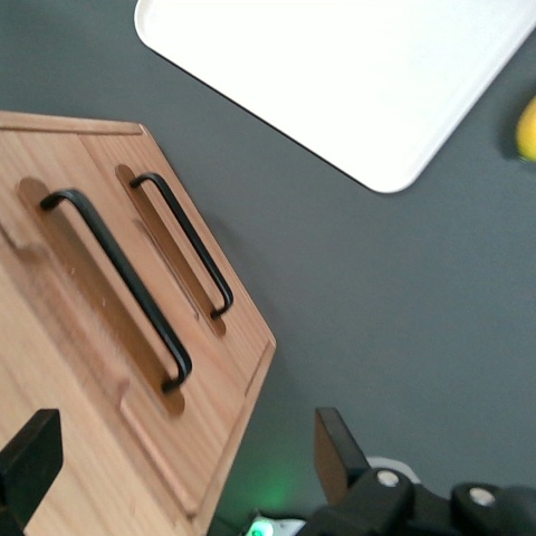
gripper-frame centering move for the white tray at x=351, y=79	Right: 6.3in, up: 8.6in.
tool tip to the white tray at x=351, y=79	17.2in.
